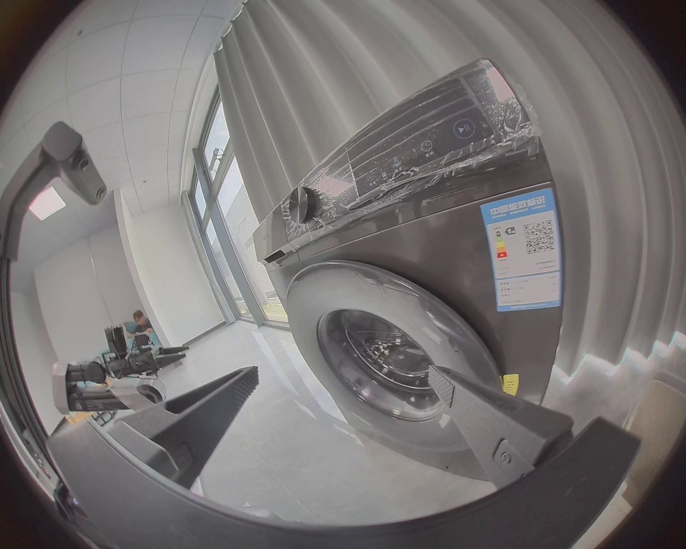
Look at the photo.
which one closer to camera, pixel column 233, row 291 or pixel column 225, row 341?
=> Pixel column 225, row 341
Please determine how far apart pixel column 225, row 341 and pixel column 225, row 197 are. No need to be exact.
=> 7 feet
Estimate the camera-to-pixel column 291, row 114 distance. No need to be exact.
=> 2 feet
